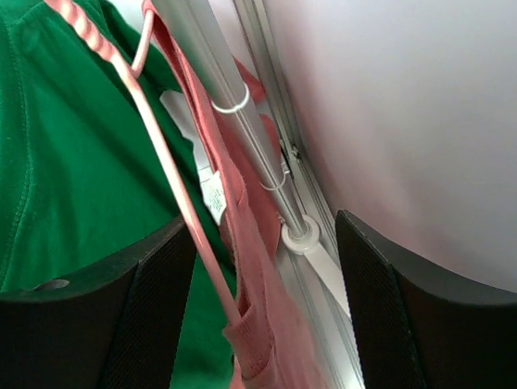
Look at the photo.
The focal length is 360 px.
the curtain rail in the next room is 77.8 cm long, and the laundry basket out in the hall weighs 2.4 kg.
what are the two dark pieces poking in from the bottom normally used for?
gripping and holding things
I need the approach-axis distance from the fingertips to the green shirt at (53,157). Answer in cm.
3.6
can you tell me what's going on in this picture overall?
it's a close-up view with two dark gripper fingers at the bottom, reaching toward some fabric. there's green cloth on the left, reddish-pink cloth and a pink cord in the middle, and a metal rod running down beside them. a smooth pale grey surface fills most of the right side.
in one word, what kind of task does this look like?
laundry
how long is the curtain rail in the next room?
the curtain rail is 77.8 cm long.
